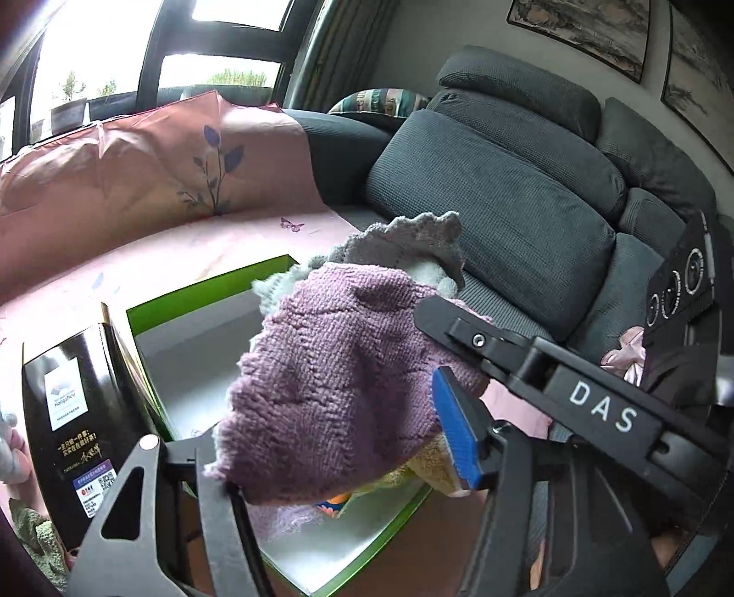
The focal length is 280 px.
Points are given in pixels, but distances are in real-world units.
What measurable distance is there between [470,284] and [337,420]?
22.34 inches

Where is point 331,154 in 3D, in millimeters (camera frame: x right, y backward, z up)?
(-93, -644, 369)

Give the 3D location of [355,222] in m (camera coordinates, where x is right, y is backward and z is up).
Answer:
(-0.029, -0.643, 0.183)

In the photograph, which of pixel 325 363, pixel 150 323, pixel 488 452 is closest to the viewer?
pixel 488 452

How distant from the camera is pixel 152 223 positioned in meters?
0.38

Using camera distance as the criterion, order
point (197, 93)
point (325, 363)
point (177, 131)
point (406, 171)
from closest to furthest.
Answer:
1. point (325, 363)
2. point (177, 131)
3. point (406, 171)
4. point (197, 93)

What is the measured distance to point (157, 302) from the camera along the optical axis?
20.9 cm

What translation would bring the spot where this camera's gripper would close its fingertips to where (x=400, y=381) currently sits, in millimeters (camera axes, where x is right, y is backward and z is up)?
(14, 15, 1)

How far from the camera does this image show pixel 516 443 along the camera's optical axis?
0.06m

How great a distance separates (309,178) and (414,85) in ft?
2.55

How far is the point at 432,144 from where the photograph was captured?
2.162 ft

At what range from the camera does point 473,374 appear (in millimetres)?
107

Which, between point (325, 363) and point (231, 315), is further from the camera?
point (231, 315)

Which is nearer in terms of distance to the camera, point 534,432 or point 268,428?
point 268,428

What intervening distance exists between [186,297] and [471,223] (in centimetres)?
58.5

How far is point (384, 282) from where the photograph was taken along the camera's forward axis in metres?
0.12

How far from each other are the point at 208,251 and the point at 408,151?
1.874ft

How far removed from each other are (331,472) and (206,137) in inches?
21.96

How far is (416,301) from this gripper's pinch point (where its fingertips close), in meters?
0.04

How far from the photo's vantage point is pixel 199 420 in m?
0.20

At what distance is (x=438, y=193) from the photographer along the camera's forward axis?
63.7 cm

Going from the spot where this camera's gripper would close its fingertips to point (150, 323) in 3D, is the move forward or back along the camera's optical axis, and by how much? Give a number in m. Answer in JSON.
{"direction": "forward", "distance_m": 0.081}

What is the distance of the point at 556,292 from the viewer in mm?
534

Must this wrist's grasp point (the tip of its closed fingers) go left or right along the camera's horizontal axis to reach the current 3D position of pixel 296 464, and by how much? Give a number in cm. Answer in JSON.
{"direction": "left", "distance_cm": 2.4}

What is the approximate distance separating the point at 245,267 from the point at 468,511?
33.8cm

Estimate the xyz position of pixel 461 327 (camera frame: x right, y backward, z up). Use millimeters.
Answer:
(36, -106, -10)

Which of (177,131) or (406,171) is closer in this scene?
(177,131)
